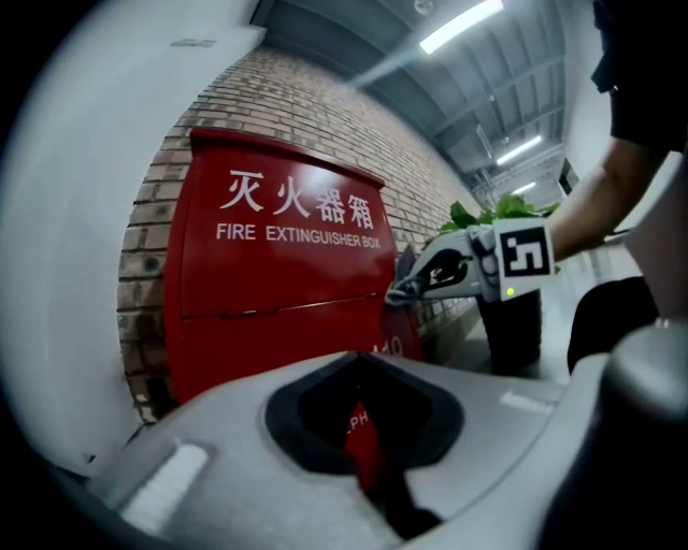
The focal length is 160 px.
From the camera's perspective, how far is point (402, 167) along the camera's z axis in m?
0.96

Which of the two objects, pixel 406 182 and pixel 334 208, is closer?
pixel 334 208

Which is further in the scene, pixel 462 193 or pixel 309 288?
pixel 462 193

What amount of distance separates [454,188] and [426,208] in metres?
1.47

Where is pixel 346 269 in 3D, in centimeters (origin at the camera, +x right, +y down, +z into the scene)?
(-0.6, -0.2, 22.1)

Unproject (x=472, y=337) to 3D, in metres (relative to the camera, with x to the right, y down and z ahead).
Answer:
(0.702, 0.391, 0.767)

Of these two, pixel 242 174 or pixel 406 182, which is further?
pixel 406 182

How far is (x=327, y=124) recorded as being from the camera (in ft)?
2.08

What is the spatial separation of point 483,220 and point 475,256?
344 millimetres

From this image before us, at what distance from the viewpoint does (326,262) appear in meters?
0.20

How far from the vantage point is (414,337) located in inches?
10.47

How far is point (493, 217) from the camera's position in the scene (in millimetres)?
367

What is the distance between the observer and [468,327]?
0.85m

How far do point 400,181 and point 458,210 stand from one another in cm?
53.5

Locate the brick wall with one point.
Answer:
(324,106)

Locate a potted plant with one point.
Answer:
[505,310]

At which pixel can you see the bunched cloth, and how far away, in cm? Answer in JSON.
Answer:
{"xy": [402, 290], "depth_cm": 23.6}

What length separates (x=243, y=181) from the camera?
0.16 m

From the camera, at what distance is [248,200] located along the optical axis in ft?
0.54

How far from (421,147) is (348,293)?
221.0 centimetres
